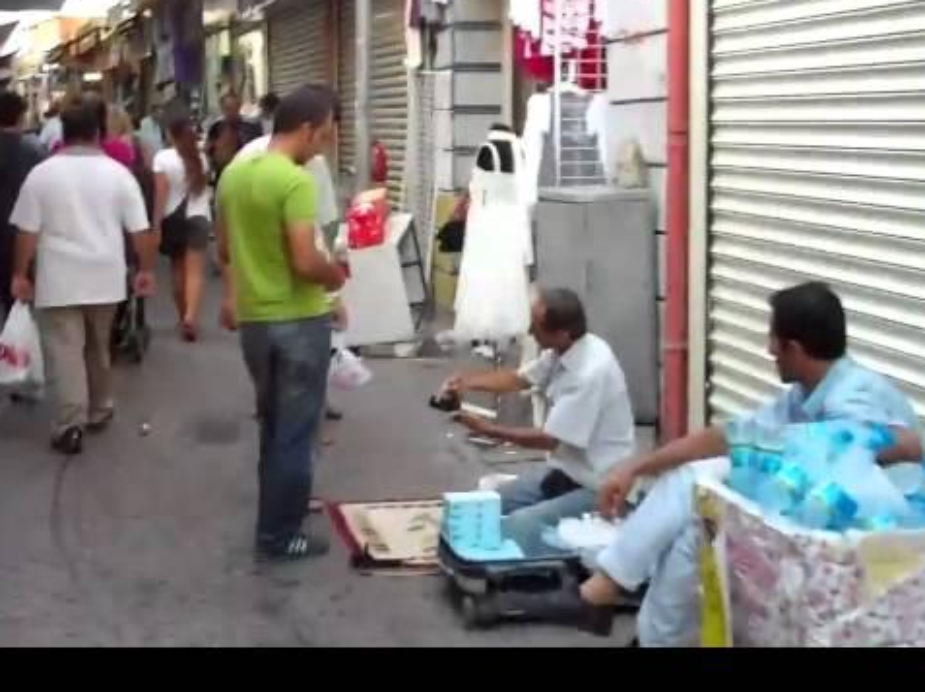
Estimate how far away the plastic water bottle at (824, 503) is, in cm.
385.7
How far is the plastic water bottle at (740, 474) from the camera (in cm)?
421.9
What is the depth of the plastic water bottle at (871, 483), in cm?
390.4
